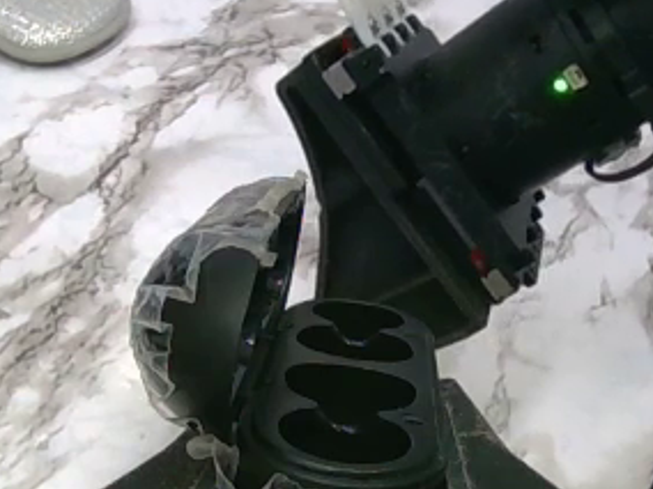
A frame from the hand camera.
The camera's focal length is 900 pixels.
Question: At what distance from the camera does the surface at <240, 53> appear?
Answer: roughly 22.1 in

Question: what's the real distance the surface at <555, 51> to the surface at <509, 329>
Answer: roughly 8.1 in

Question: Does the camera see the surface at <555, 51> from a shorter distance than the surface at <509, 329>? Yes or no?
Answer: yes

Question: Ranking the surface at <398, 214> and the surface at <79, 343> by distance from the camera, which comes out farther?
Answer: the surface at <79, 343>

Question: Let me know the depth of the surface at <164, 221>.
Answer: roughly 17.8 in

Question: Could you tell me how far apart the surface at <164, 221> and the surface at <398, 214> really are?
Answer: roughly 8.1 in

Question: What's the distance to the surface at <14, 430> from the camera position?
Answer: roughly 14.2 in

Question: distance from the surface at <14, 430> to the surface at <240, 53>?
Answer: roughly 11.2 in

